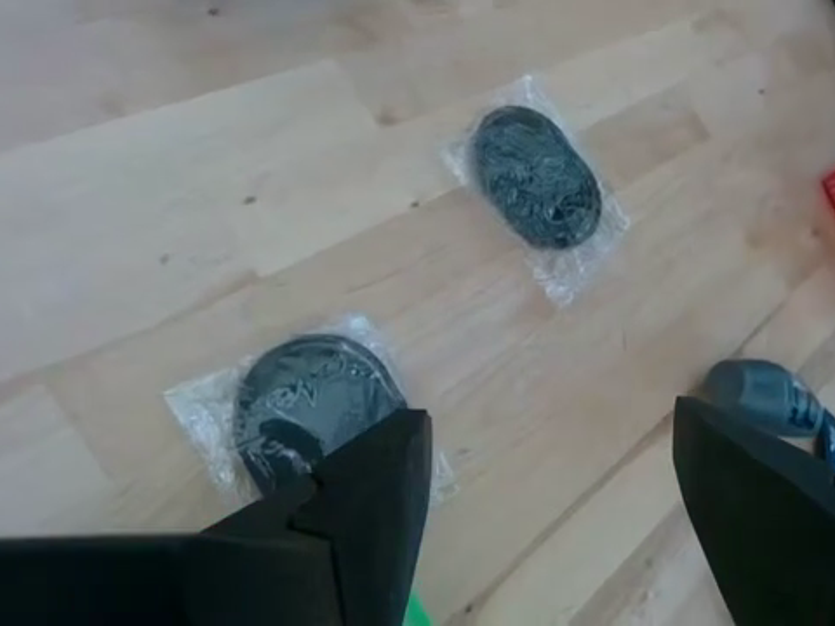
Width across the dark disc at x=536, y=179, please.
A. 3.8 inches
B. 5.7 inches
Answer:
A
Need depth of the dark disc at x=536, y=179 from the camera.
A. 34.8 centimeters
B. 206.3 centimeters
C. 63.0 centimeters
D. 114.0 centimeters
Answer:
A
